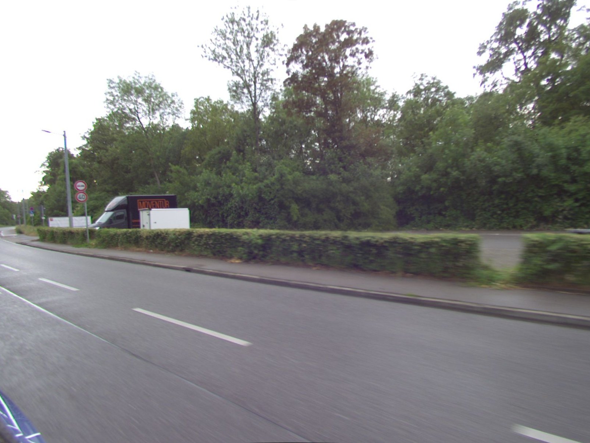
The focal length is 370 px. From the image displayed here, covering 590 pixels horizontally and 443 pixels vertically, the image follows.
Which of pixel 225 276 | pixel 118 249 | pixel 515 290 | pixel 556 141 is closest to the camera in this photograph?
pixel 515 290

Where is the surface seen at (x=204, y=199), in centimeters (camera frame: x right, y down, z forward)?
(-819, -198, 3337)

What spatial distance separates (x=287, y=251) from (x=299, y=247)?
59 cm

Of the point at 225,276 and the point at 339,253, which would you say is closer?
the point at 339,253

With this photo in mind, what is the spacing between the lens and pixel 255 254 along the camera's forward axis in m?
11.5

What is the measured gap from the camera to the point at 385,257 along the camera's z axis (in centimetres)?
849

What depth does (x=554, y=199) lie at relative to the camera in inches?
803

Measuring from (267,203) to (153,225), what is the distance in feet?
34.8

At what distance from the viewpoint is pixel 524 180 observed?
21.1 metres

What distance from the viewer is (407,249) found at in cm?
807

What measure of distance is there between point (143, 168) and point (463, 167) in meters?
43.2

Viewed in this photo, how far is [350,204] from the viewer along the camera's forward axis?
25299mm

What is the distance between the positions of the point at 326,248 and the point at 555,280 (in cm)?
487

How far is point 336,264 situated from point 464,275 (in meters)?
3.09

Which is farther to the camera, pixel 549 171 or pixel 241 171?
pixel 241 171

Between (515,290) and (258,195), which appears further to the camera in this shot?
(258,195)

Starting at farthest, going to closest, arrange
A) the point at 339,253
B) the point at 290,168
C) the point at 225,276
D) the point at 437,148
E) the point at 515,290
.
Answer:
the point at 290,168
the point at 437,148
the point at 225,276
the point at 339,253
the point at 515,290

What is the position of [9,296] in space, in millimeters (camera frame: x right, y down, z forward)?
(-6195, 1576, 7977)

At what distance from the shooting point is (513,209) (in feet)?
71.1

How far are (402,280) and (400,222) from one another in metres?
20.9

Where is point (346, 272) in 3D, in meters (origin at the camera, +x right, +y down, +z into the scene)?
(1.24, 1.21, 8.91)

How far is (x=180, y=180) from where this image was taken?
38.1 m

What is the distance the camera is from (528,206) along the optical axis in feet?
69.4
